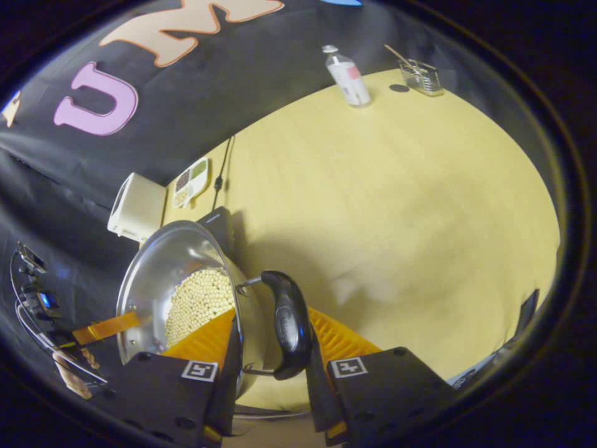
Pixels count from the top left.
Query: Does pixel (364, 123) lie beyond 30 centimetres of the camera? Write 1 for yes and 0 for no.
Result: 1
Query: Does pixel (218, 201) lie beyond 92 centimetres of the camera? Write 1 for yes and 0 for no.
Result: 0
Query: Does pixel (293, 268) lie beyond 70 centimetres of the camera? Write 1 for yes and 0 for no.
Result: 0
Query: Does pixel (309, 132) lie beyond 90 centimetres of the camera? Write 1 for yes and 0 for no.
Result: 0
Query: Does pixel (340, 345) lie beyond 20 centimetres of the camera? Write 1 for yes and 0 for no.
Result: 0
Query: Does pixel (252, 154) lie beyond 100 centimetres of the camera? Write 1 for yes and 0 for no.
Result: 0
